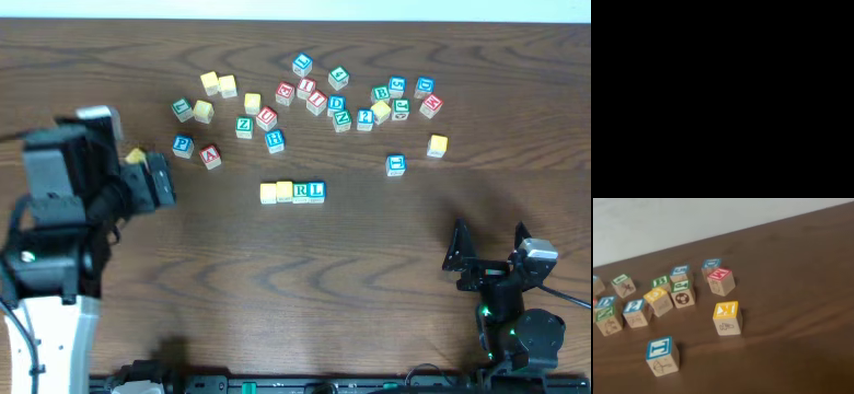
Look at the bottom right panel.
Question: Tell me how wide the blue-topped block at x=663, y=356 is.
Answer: Around 3.6 cm.

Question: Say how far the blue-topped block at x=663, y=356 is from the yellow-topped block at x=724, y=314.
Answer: Around 8.8 cm.

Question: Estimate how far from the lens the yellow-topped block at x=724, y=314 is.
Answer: Around 33.3 cm.

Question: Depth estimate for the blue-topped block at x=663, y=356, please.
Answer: Around 30.0 cm.

